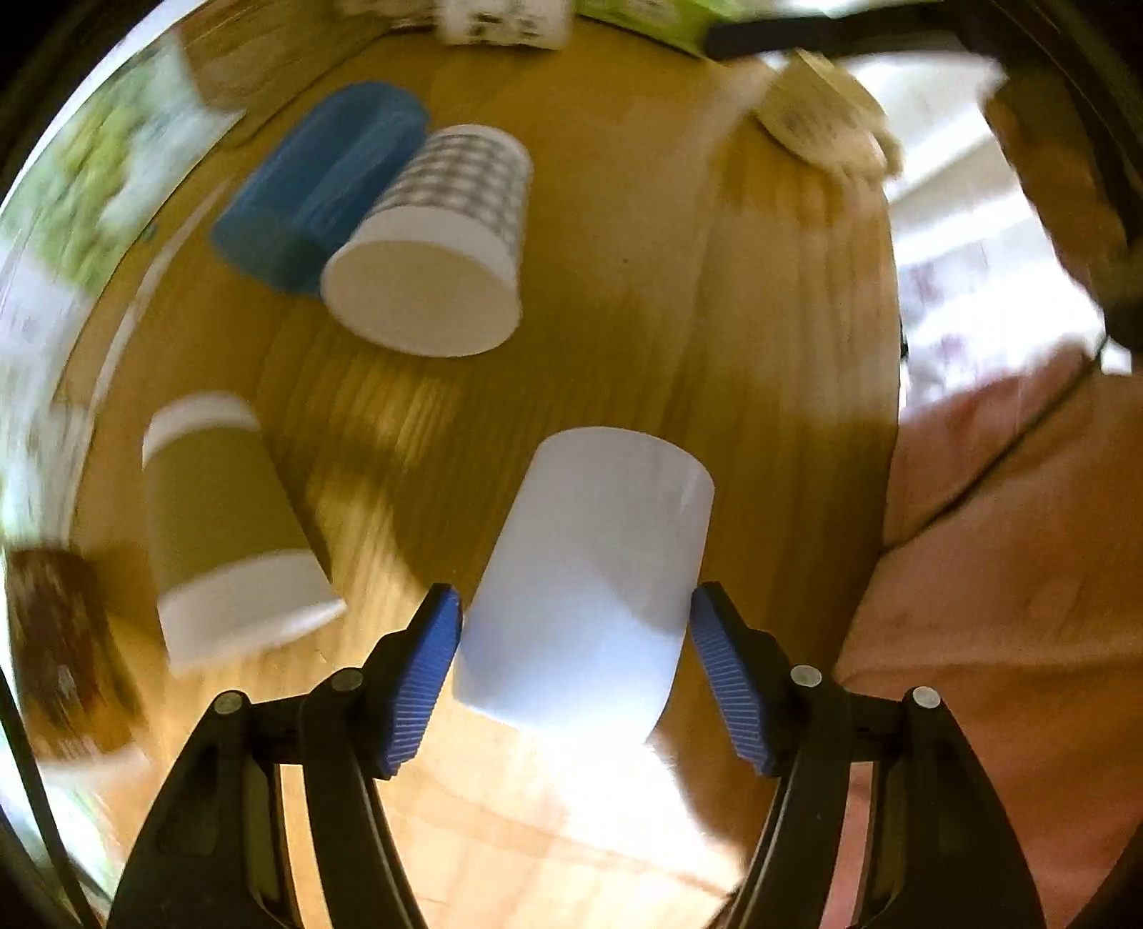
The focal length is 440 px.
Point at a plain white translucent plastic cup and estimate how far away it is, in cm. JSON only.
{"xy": [590, 579], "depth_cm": 10.9}
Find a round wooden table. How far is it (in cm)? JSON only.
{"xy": [644, 236], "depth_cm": 20.3}
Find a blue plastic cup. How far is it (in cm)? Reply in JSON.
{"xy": [315, 186], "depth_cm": 11.2}
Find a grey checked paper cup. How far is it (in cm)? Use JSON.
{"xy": [436, 251], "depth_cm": 11.9}
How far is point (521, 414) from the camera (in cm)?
17.9
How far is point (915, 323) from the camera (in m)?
0.60
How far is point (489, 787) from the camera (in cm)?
16.0
